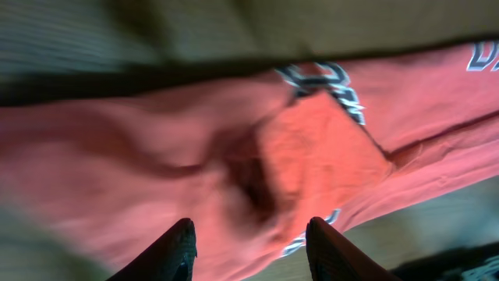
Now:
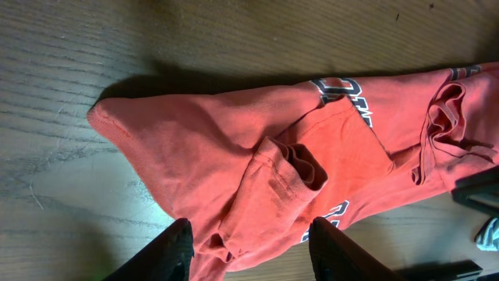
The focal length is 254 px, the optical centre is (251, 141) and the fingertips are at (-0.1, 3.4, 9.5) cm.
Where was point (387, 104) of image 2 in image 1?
[383, 95]
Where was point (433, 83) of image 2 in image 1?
[446, 64]
